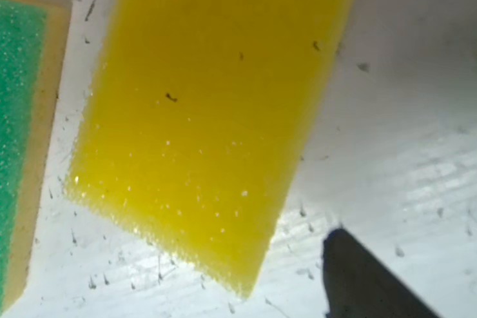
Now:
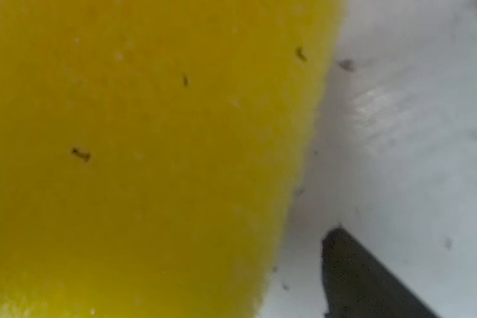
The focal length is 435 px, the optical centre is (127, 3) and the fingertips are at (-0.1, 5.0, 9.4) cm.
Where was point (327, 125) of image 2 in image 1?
[347, 109]
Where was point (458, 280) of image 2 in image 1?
[448, 244]
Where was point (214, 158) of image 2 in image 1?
[257, 109]
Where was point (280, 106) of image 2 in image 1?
[301, 77]
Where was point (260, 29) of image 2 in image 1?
[292, 28]
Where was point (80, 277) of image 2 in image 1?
[161, 180]
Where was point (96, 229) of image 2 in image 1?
[176, 148]
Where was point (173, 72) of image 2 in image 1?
[234, 50]
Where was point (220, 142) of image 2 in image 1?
[262, 98]
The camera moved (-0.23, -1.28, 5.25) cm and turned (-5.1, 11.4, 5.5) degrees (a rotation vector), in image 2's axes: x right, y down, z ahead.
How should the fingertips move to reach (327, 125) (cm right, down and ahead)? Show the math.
Match in image 1: (347, 109)
Lens distortion: small
Without the rotation = (347, 109) rotated by (5.1, -11.4, -5.5) degrees = (251, 47)
Parallax in y = 47 − 125 = -78 px
Pixels from centre = 47 − 3 = 44 px
Depth = (focal length × move down − pixels from centre × move ahead) ÷ parallax = (435 × (-1.28) − 44 × 5.25) ÷ (-78) = (-556.8 − 231) ÷ (-78) = -787.8 ÷ (-78) = 10.1 cm
Right of the camera = (x − centre x) × depth ÷ focal length = (327 − 127) × 10.1 ÷ 435 = 4.6 cm
Down from the camera = (y − centre y) × depth ÷ focal length = (125 − 3) × 10.1 ÷ 435 = 2.8 cm
From the fingertips = (right, down, depth) − fingertips = (4.6, 2.8, 10.1) − (-0.1, 5.0, 9.4) = (4.7, -2.2, 0.7) cm
Is that point where the fingertips would close? no
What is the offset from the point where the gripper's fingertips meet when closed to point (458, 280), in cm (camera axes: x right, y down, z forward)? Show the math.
Match in image 1: (448, 244)
Lens distortion: small
Without the rotation = (448, 244) rotated by (5.1, -11.4, -5.5) degrees = (337, 149)
Parallax in y = 149 − 280 = -131 px
Pixels from centre = 149 − 3 = 146 px
Depth = (focal length × move down − pixels from centre × move ahead) ÷ parallax = (435 × (-1.28) − 146 × 5.25) ÷ (-131) = (-556.8 − 766.5) ÷ (-131) = -1323.3 ÷ (-131) = 10.1 cm
Right of the camera ≈ 7.7 cm
Down from the camera ≈ 6.1 cm
From the fingertips = (right, down, depth) − fingertips = (7.7, 6.1, 10.1) − (-0.1, 5.0, 9.4) = (7.8, 1.1, 0.7) cm
Is that point where the fingertips would close? no
